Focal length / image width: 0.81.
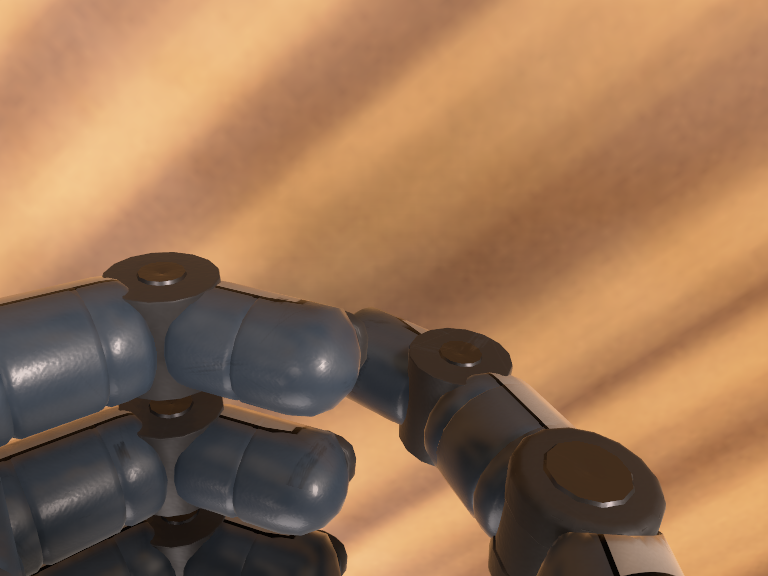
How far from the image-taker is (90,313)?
0.08 metres

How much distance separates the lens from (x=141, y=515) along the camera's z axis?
0.306 ft

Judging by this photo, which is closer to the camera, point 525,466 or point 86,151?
point 525,466

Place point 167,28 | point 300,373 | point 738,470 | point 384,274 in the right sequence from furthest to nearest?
point 738,470 > point 384,274 > point 167,28 > point 300,373

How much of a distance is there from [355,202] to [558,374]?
0.07 metres

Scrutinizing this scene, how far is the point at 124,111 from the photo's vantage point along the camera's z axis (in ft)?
0.45

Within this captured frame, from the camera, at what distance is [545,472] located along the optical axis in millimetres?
89

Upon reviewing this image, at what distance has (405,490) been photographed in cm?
19.1

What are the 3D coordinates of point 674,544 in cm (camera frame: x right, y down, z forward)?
(9.5, 8.3, 20.5)

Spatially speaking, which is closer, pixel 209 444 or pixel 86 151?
pixel 209 444

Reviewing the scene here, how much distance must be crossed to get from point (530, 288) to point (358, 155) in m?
0.06

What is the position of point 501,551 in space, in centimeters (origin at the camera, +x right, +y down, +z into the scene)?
(1.8, 4.0, 9.4)

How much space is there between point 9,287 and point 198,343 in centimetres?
10.2

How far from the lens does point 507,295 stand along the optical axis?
16.1 cm

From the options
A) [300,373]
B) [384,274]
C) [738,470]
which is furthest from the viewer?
[738,470]

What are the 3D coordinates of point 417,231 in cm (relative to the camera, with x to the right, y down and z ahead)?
(0.8, -1.4, 15.2)

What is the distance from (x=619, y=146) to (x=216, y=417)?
106 mm

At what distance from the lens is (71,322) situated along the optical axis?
0.08m

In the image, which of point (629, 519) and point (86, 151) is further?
point (86, 151)

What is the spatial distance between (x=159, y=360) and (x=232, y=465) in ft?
0.06

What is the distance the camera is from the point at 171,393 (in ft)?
0.29

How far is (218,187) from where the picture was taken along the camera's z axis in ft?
0.48

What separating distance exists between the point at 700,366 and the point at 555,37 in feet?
0.32
